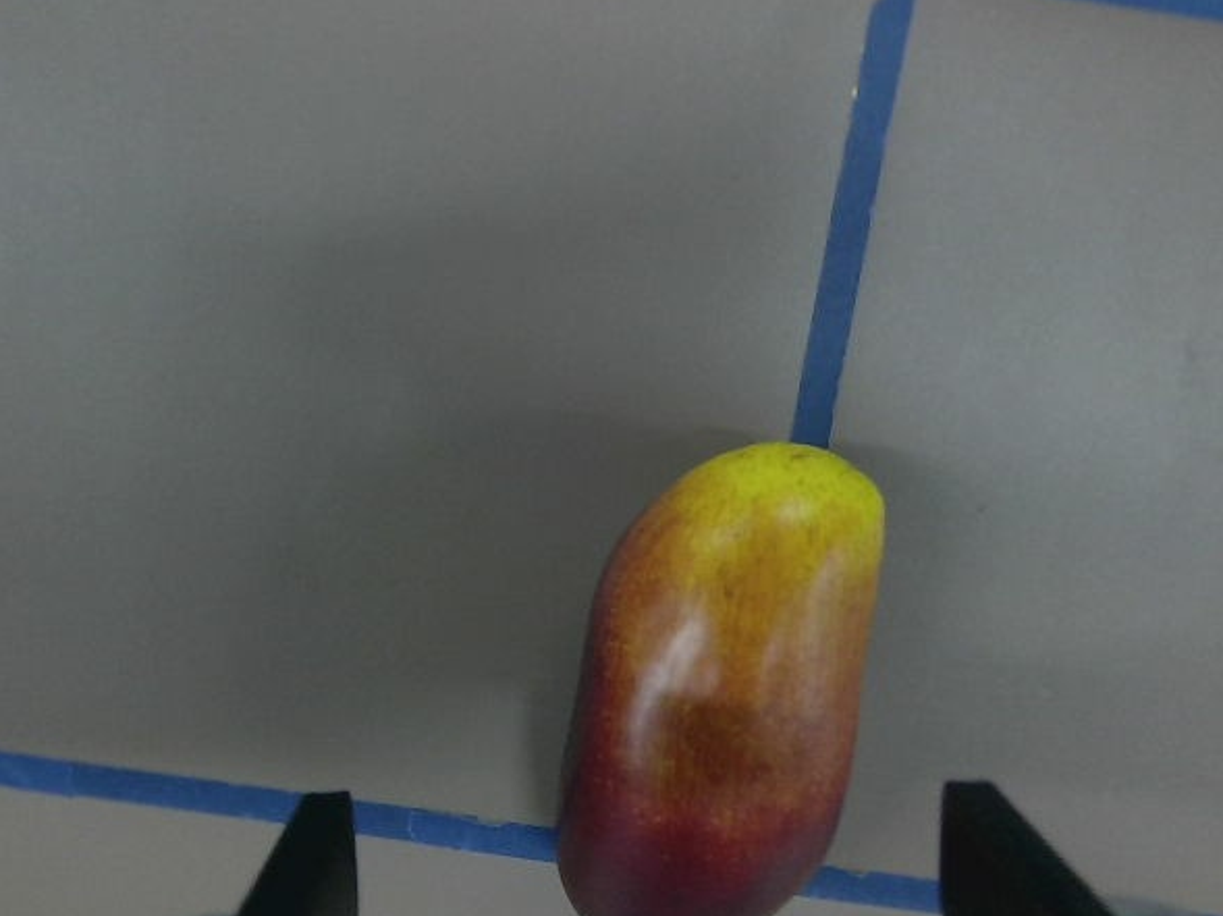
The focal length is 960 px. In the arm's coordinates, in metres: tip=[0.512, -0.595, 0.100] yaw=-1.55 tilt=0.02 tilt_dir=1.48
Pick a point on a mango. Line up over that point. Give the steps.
Mango: pixel (707, 771)
Spot straight below the gripper: (632, 722)
Offset right in the picture ~ 0.014 m
Offset up in the picture ~ -0.009 m
Picture right, in the arm's axes = (cos(yaw), sin(yaw)) = (cos(-1.55), sin(-1.55)) = (0.021, -1.000)
Picture up, in the arm's axes = (-sin(yaw), cos(yaw)) = (1.000, 0.021)
Move = offset right * picture right + offset up * picture up = 0.014 * (0.021, -1.000) + (-0.009) * (1.000, 0.021) = (-0.009, -0.014) m
Goal = tip + move = (0.512, -0.595) + (-0.009, -0.014) = (0.503, -0.609) m
Distance to move = sqrt((-0.009)**2 + (-0.014)**2) = 0.017 m
Already lined up (within 0.02 m)? 0.017 < 0.02, so yes
